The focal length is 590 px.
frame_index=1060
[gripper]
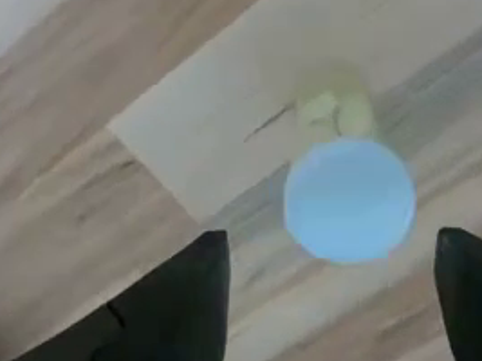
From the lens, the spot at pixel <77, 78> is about 18 cm away.
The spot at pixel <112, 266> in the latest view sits 21 cm from the camera.
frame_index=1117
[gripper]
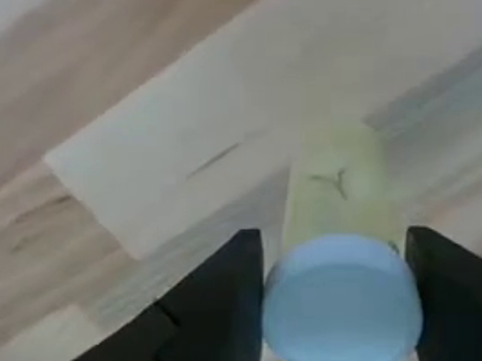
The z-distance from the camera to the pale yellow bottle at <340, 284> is 9 cm.
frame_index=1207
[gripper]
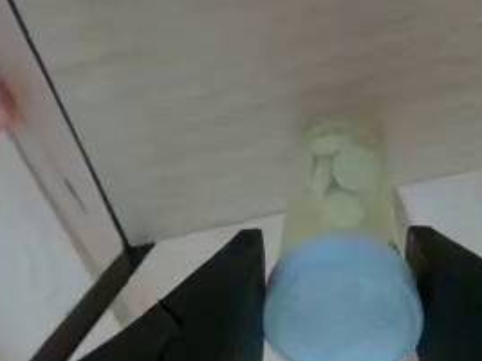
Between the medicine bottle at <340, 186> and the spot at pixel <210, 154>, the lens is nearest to the medicine bottle at <340, 186>.
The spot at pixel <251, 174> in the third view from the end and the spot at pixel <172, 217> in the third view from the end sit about 3 cm from each other.
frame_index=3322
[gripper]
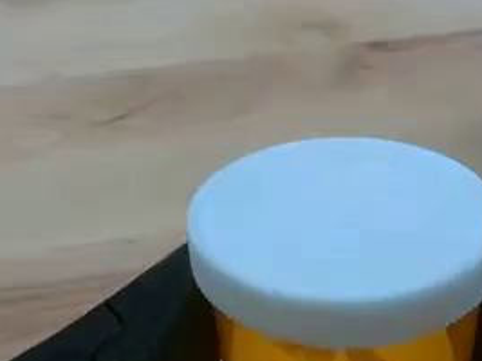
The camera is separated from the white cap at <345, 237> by 8 cm.
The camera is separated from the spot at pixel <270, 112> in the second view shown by 16 cm.
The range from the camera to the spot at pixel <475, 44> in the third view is 13 cm.
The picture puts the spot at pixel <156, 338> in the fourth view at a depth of 7 cm.
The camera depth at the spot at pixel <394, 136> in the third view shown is 14 cm.
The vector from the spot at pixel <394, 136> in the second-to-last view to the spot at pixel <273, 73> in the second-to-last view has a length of 3 cm.
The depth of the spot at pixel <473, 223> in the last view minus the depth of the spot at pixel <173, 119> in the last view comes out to -17 cm.
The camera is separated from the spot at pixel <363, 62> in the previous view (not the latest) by 14 cm.
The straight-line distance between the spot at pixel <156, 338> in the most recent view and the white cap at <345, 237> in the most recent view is 3 cm.
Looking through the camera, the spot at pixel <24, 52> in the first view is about 17 cm away.
